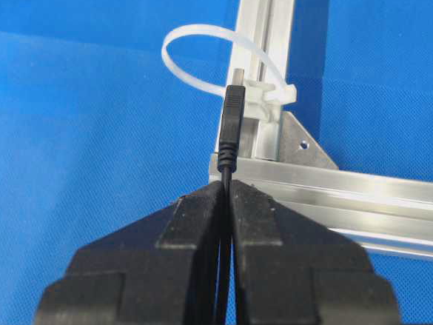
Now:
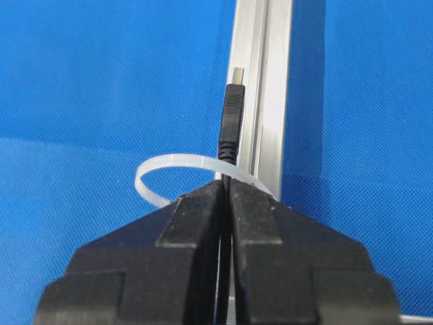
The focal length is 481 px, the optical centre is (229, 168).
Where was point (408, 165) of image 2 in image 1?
[403, 70]
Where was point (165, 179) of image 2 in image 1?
hidden
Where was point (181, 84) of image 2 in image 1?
out of view
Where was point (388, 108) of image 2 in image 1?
[387, 21]
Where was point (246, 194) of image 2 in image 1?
on the gripper
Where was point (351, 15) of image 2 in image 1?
out of view
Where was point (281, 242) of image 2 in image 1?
on the gripper
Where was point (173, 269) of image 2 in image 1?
on the gripper
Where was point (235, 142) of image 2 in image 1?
moved
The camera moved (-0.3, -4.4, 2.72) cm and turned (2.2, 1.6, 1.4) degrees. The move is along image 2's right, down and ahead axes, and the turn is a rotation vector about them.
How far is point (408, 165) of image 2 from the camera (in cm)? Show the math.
Same point in image 1: (403, 70)
Lens distortion: small
With the camera's turn undone = (403, 70) rotated by (-2.2, -1.6, -1.4) degrees = (385, 86)
Parallax in y = 86 − 165 = -79 px
Pixels from centre = 86 − 168 = -82 px
Depth = (focal length × move down − pixels from centre × move ahead) ÷ parallax = (481 × (-4.4) − (-82) × 2.72) ÷ (-79) = (-2116.4 − (-223.04)) ÷ (-79) = -1893.36 ÷ (-79) = 24.0 cm
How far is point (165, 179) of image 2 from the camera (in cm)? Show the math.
Same point in image 1: hidden, so can't triangulate
Estimated depth ≈ 23.3 cm
